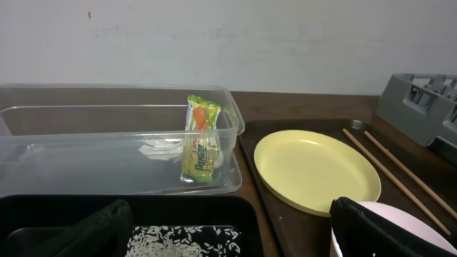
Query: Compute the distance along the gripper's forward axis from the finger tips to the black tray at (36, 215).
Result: 104 mm
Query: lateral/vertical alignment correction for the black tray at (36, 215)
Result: Left by 202 mm, down by 114 mm
